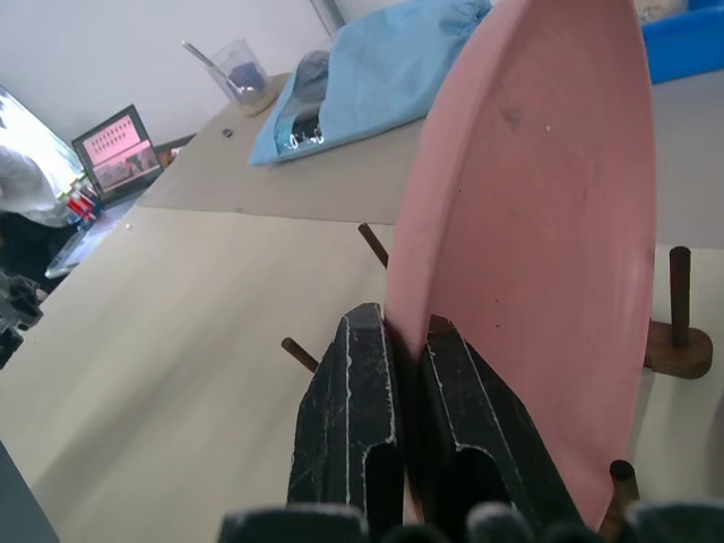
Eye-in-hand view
Query: I wonder if point (x=139, y=399) is further away from the camera than point (x=648, y=447).
Result: yep
Query: nearer the camera? point (x=117, y=128) or point (x=451, y=391)
Result: point (x=451, y=391)
Query: what is distance of point (x=285, y=218) to the camera
(in cm) Round it.
Result: about 54 cm
Query: Is the camera more than 10 cm away from point (x=578, y=144)?
Result: yep
